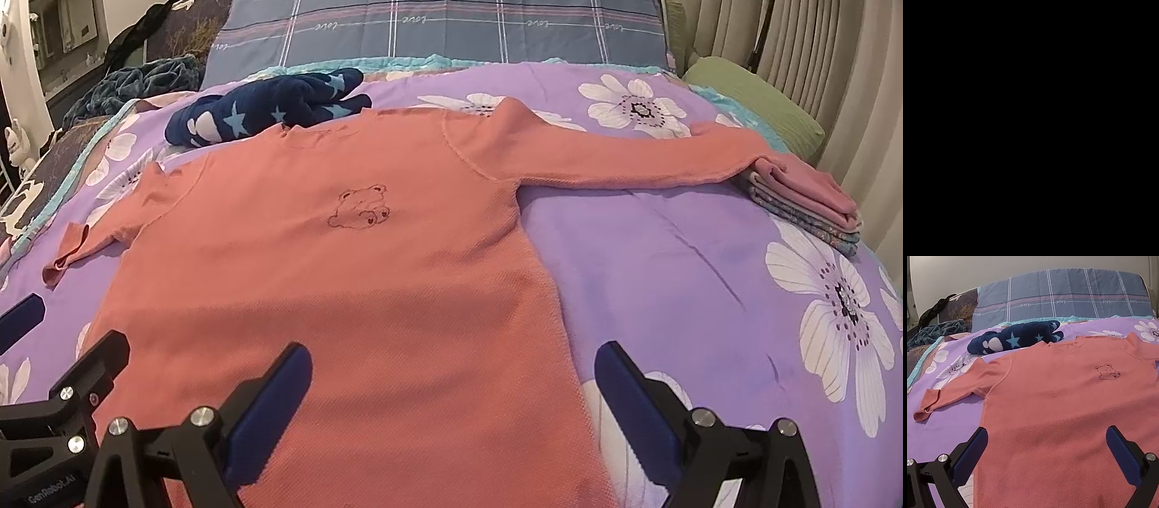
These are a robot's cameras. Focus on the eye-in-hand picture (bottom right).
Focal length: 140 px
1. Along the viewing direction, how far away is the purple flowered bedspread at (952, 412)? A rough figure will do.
About 11 in.
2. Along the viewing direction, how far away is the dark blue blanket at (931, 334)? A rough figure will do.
About 34 in.
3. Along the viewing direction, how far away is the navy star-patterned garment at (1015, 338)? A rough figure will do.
About 18 in.
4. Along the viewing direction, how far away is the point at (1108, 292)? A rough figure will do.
About 33 in.
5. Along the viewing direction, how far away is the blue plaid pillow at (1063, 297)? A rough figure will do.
About 35 in.
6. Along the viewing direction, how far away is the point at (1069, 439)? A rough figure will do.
About 7 in.
